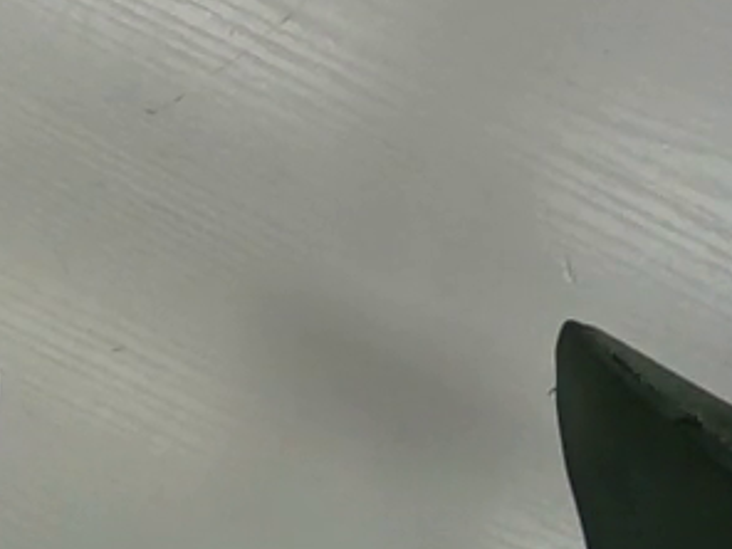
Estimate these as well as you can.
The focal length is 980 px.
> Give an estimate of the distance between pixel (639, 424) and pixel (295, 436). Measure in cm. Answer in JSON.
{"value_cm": 18.0}
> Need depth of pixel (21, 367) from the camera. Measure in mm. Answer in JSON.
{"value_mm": 287}
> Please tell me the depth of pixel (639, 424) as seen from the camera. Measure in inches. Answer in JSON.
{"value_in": 4.6}
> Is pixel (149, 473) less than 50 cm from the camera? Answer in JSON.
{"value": true}
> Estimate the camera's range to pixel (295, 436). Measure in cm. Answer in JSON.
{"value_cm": 28.6}
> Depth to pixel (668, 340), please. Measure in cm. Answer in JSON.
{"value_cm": 27.5}
